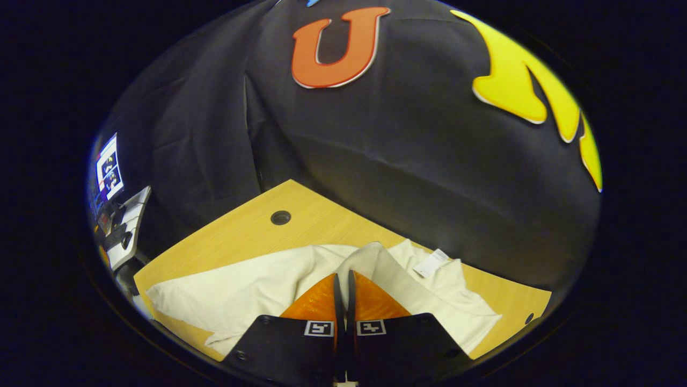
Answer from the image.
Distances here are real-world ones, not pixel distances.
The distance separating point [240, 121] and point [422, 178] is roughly six hundred sixty-seven millimetres.
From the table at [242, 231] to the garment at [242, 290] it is one hundred ninety-seven millimetres.
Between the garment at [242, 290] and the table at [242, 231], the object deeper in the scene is the table.
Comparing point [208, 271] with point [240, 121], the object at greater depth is point [240, 121].
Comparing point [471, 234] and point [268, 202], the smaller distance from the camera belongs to point [471, 234].
